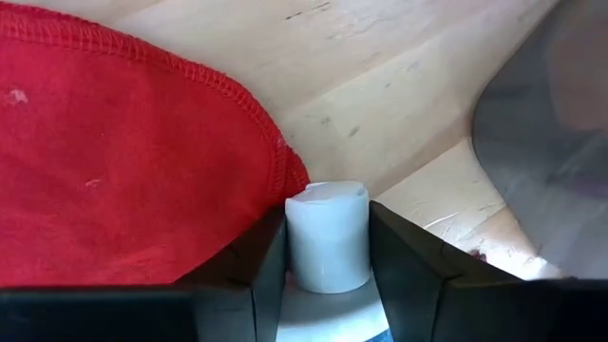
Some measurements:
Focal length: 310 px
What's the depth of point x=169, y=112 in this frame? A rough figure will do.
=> 3 in
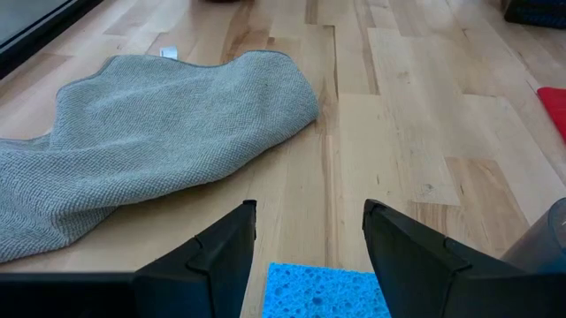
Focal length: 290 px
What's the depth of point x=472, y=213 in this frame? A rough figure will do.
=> 8 in
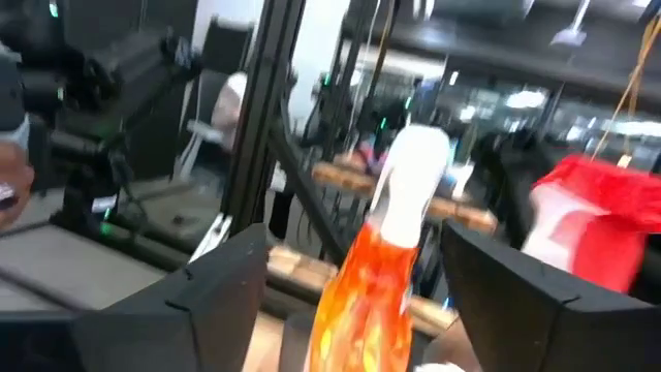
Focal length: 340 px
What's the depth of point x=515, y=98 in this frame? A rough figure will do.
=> 144 in
